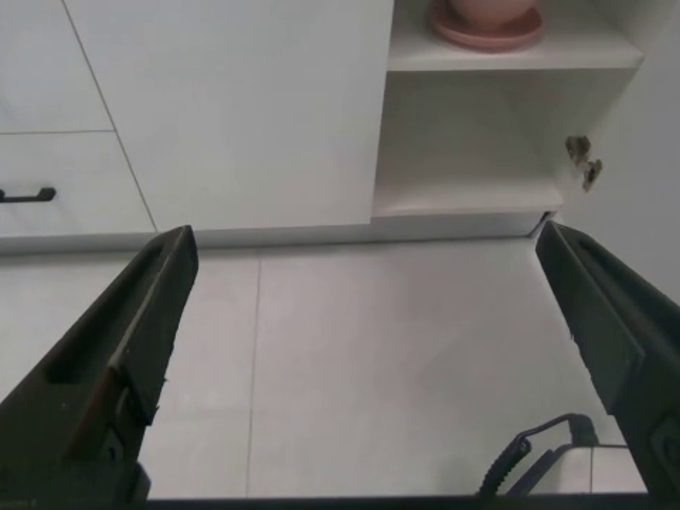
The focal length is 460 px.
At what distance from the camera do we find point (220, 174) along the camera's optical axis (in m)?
0.76

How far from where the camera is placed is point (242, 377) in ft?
2.59

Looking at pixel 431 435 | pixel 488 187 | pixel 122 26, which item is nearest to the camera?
pixel 122 26

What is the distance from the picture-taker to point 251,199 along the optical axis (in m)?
0.81

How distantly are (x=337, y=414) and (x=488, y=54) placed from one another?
1.933 ft

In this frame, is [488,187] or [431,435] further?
[488,187]

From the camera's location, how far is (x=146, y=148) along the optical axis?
2.340 ft

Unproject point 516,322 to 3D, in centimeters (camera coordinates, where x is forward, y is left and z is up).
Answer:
(87.8, -32.6, -12.5)

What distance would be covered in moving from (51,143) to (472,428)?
2.553 ft

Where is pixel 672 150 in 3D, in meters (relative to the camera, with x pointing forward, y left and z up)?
(0.665, -0.467, 0.146)

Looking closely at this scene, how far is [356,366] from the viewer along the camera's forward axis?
2.655 feet

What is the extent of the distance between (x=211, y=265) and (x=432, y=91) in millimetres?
647

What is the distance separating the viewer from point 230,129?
2.299 feet

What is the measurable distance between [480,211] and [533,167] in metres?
0.17

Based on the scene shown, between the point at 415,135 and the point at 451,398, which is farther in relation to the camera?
the point at 415,135

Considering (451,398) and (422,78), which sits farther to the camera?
(422,78)

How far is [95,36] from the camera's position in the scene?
581 millimetres

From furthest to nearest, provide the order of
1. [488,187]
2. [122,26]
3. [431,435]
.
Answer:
[488,187] → [431,435] → [122,26]

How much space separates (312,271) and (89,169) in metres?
0.42

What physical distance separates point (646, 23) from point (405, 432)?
701 millimetres

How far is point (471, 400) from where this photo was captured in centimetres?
77.8

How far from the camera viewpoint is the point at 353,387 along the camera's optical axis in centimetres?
78.4

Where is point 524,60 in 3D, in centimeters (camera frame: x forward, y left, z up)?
(67.5, -26.2, 27.7)
